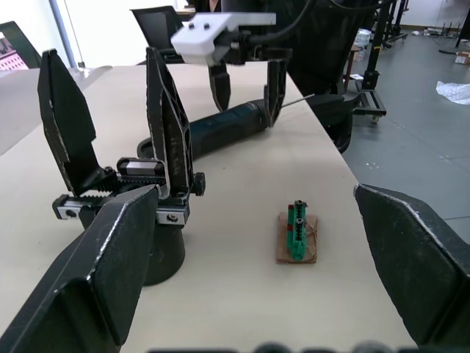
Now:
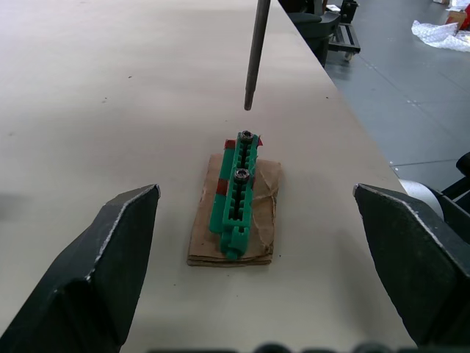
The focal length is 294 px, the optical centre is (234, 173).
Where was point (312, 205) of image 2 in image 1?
[335, 237]
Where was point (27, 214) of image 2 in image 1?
[197, 242]
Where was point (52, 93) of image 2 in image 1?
hidden
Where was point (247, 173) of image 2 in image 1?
[302, 220]
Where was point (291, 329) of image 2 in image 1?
[327, 288]
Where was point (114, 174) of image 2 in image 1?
[231, 223]
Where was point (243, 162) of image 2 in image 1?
[299, 215]
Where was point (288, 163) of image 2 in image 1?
[322, 216]
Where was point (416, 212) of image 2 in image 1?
on the gripper
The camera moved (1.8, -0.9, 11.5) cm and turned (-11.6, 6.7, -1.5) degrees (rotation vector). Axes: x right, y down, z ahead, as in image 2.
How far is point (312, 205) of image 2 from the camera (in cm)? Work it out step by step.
Match in image 1: (335, 237)
Lens distortion: small
Corrected for the turn = (335, 237) rotated by (11.6, -6.7, 1.5) degrees = (295, 177)
Shift in y = 177 − 205 = -28 px
Pixels from centre = 177 − 173 = 4 px
Depth = (focal length × move down − pixels from centre × move ahead) / shift = (294 × (-0.9) − 4 × 11.5) / (-28) = (-264.6 − 46) / (-28) = -310.6 / (-28) = 11.1 cm
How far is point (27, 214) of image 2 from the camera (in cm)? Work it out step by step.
Match in image 1: (197, 242)
Lens distortion: small
Corrected for the turn = (197, 242) rotated by (11.6, -6.7, 1.5) degrees = (162, 181)
Shift in x = 162 − 27 = 135 px
Pixels from centre = 162 − 234 = -72 px
Depth = (focal length × move right − pixels from centre × move ahead) / shift = (294 × 1.8 − (-72) × 11.5) / 135 = (529.2 − (-828)) / 135 = 1357.2 / 135 = 10.1 cm
